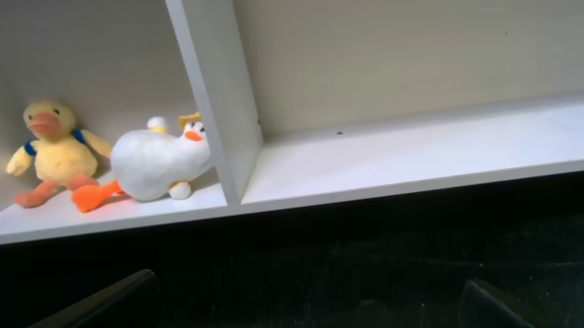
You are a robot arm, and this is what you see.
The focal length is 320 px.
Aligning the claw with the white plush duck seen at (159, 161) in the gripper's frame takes 16.1 centimetres left and 6.4 centimetres down.
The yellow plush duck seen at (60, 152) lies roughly 43.9 centimetres from the fingertips.
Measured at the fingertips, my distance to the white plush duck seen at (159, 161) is 28.1 centimetres.
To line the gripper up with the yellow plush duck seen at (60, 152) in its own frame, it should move 32.1 centimetres left and 8.4 centimetres down.
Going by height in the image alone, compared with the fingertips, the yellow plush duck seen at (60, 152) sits higher.
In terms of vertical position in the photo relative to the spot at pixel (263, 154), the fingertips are further down.
